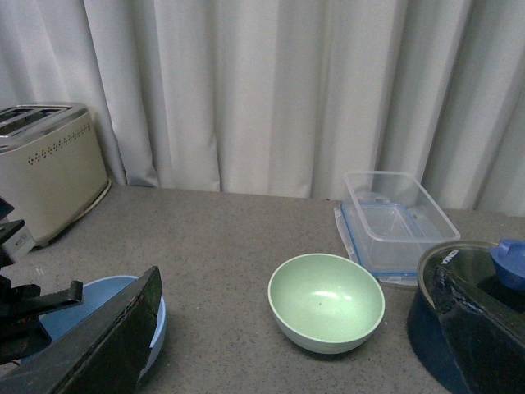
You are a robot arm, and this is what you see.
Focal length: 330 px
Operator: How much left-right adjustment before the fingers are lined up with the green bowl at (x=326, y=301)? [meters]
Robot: Right: 0.076m
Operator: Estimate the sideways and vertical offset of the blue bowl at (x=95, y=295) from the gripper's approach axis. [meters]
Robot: Left: 0.201m and down: 0.211m
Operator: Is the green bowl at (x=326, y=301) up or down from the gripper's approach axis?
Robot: Down
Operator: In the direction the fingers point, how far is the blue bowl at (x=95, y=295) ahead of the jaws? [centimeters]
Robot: 19.2cm
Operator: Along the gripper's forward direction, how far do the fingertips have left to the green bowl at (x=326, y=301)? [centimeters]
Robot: 23.2cm
